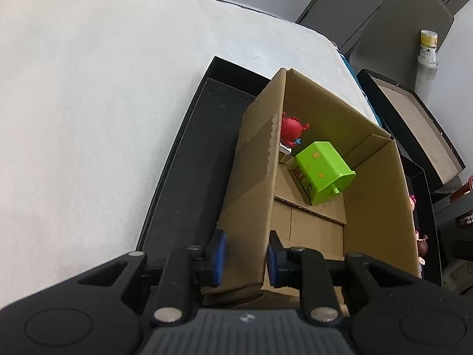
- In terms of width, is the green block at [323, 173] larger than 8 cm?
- no
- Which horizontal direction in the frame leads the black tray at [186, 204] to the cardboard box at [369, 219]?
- right
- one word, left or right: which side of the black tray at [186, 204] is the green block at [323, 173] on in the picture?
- right
